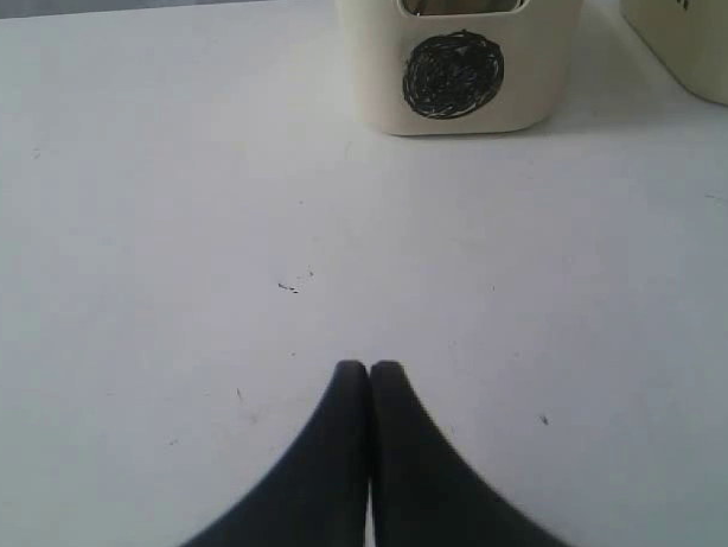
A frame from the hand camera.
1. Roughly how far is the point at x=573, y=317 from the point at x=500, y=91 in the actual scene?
17.3 centimeters
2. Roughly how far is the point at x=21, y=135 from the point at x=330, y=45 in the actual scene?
27.6 centimeters
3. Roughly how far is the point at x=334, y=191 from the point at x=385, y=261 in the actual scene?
7.7 centimeters
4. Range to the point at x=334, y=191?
38.3 centimeters
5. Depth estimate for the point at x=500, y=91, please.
39.1 centimeters
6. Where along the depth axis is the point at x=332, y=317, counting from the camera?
30.2 centimeters
